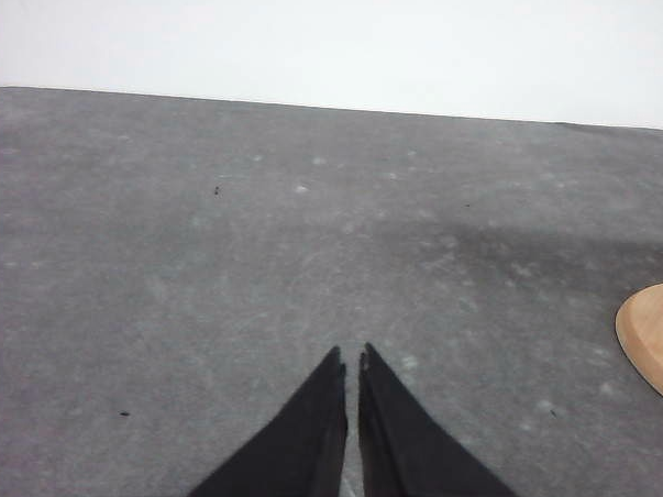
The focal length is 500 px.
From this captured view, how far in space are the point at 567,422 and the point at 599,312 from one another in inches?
4.58

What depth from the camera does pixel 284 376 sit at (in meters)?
0.280

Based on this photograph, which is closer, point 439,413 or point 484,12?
point 439,413

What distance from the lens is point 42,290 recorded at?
1.085ft

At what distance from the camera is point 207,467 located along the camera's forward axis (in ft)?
0.758

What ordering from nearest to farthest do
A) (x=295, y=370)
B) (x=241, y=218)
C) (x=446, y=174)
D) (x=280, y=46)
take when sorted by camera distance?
(x=295, y=370), (x=241, y=218), (x=446, y=174), (x=280, y=46)

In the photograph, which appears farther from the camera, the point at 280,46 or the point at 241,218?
the point at 280,46

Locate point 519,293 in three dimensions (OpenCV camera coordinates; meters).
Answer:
(0.138, 0.033, 0.364)

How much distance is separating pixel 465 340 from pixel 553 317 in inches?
2.91

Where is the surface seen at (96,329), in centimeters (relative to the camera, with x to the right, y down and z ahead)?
(-13.9, 4.8, 30.4)

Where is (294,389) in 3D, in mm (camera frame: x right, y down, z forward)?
(-20, 76, 272)

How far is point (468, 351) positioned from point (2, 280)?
11.97 inches

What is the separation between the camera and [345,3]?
644mm

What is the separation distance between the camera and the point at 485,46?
675 mm

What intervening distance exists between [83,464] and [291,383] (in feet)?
0.337

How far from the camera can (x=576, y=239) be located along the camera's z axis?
43.9 cm

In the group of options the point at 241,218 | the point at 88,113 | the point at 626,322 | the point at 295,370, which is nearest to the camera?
the point at 295,370

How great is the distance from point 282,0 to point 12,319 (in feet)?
1.664

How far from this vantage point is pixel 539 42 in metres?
0.673

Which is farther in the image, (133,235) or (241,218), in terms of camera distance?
(241,218)

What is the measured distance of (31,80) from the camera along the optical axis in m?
0.690

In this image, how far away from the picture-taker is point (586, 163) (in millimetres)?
603

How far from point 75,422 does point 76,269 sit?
13.5cm
